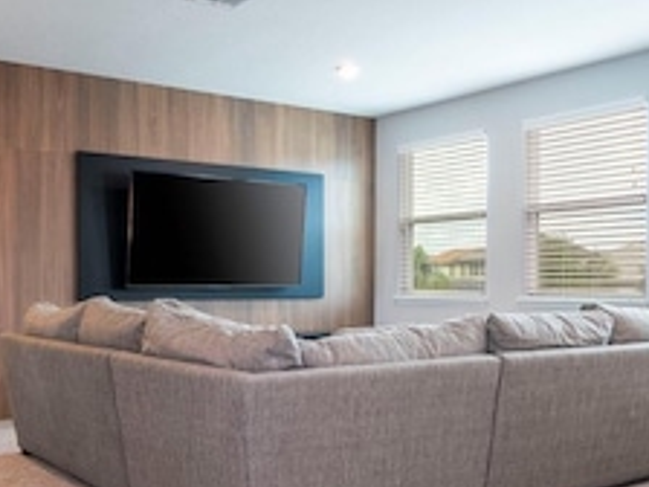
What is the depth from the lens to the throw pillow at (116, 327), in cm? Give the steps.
Edge pixels: (79, 319), (143, 331)
Physical span parallel to the image plane ≈ 26.8 cm
Apparent span = sqrt((143 - 79)^2 + (331 - 319)^2) = 65 px
Focal length ≈ 840 px
Distance = focal length * physical span / apparent span = 840 * 26.8 / 65 = 346.3 cm
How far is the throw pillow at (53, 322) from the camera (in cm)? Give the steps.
Edge pixels: (22, 322), (79, 322)
Physical span parallel to the image plane ≈ 27.7 cm
Apparent span = 79 - 22 = 57 px
Distance = focal length * physical span / apparent span = 840 * 27.7 / 57 = 408.2 cm
